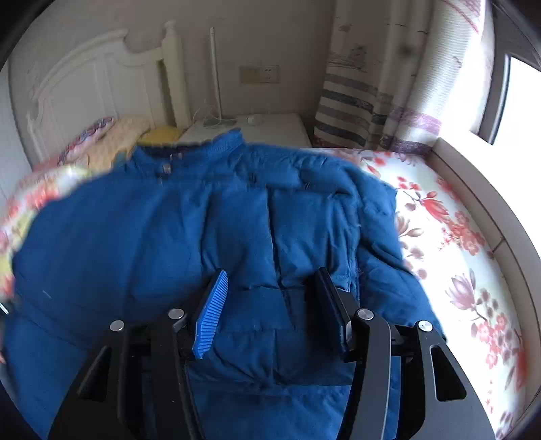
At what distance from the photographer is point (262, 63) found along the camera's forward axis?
672mm

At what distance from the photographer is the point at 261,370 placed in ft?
0.27

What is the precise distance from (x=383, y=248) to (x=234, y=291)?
0.10 metres

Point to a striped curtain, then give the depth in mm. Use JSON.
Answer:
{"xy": [352, 112], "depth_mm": 538}

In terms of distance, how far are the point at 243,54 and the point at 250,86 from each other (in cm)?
15.5

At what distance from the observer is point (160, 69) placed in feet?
2.02

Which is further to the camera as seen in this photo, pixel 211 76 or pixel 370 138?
pixel 211 76

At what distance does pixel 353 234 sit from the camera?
0.13 metres

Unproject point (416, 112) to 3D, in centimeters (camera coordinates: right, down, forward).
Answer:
(21.7, -16.8, 22.7)

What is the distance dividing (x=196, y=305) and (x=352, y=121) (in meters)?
0.65

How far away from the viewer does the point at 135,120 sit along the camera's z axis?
2.374 feet

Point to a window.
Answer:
(521, 102)

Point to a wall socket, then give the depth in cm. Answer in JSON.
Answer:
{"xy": [259, 73], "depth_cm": 70.7}

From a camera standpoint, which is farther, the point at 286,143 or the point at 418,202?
the point at 286,143

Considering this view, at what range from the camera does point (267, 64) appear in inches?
26.69

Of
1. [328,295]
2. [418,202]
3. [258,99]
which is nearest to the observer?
[328,295]

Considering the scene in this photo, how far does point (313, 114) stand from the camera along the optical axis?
0.84 metres

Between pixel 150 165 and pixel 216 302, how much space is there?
233 mm

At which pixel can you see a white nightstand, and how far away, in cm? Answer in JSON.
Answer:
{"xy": [271, 127], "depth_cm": 71.9}

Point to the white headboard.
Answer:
[85, 78]

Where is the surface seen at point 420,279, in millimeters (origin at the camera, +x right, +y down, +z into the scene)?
(134, 50, 150)

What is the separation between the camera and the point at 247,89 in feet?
2.47

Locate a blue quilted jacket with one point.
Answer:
(169,230)
